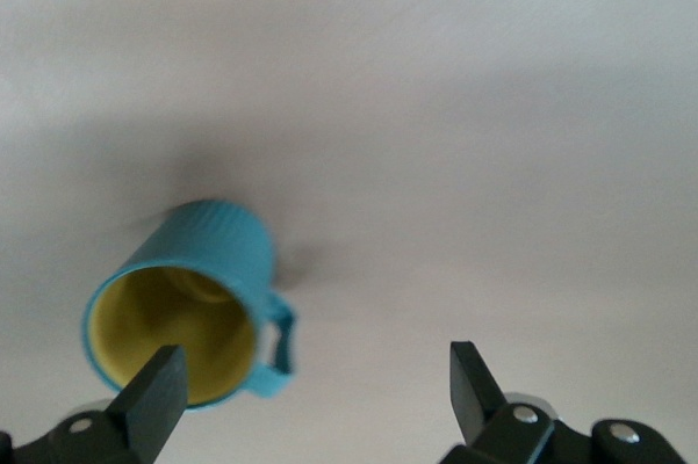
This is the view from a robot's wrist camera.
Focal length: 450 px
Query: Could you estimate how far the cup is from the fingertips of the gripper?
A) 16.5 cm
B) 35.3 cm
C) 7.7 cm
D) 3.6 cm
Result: A) 16.5 cm
